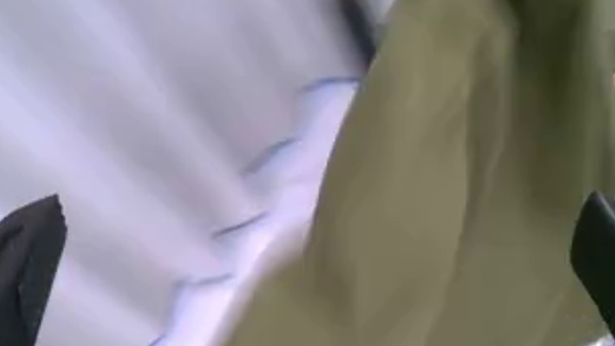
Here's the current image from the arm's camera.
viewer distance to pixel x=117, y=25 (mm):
1185
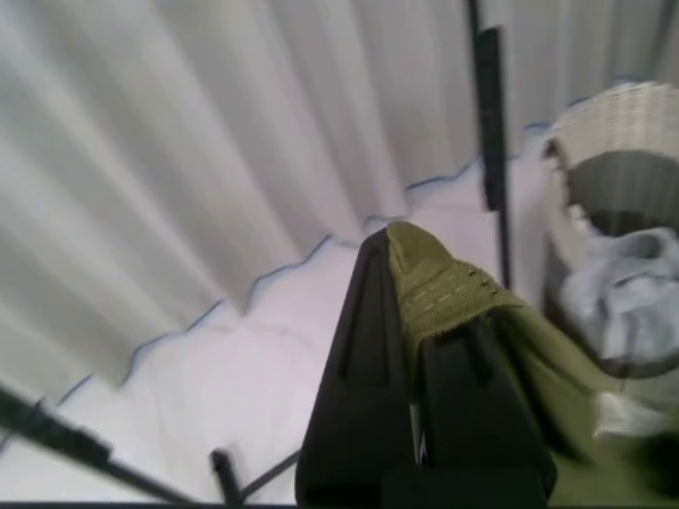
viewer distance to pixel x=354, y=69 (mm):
1134
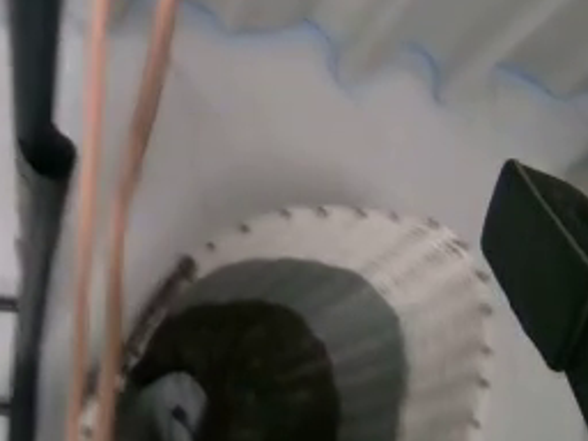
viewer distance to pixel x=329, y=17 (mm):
1286
